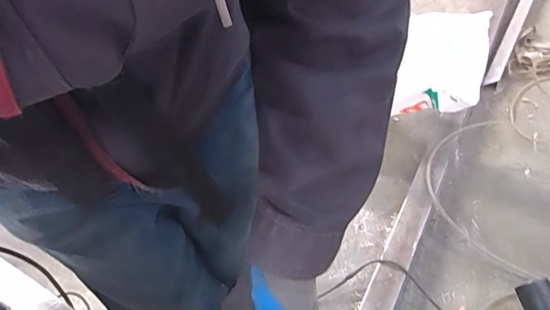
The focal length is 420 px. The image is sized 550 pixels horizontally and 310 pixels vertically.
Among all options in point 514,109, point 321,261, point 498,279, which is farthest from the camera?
point 514,109

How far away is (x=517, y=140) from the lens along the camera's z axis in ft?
4.43

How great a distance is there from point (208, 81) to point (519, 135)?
4.174ft

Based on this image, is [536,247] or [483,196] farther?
[483,196]

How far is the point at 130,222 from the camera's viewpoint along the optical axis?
514 mm

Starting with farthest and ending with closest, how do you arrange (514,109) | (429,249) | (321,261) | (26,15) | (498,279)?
(514,109) > (429,249) > (498,279) > (321,261) > (26,15)

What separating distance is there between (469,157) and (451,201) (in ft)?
0.59

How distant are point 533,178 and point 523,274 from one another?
1.207ft

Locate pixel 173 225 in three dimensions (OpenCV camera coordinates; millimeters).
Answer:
(-135, 95, 568)

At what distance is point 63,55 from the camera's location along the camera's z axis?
0.653ft

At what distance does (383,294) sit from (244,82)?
2.427 feet

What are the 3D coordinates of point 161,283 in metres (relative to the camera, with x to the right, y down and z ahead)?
(-0.153, 0.174, 0.570)

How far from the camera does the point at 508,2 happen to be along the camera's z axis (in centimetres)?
177.5

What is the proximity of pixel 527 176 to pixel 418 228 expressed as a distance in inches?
17.32

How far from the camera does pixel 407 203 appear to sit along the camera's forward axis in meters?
1.20

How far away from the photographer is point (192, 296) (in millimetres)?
623

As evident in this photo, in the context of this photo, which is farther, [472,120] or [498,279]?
[472,120]

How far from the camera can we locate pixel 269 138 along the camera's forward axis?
1.111 feet

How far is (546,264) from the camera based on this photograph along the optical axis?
1033 mm

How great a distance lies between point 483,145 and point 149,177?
4.112 ft

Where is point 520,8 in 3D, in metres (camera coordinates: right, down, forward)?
(1.031, -0.610, 1.751)

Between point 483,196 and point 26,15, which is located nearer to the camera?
point 26,15

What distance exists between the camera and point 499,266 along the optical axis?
105.5cm
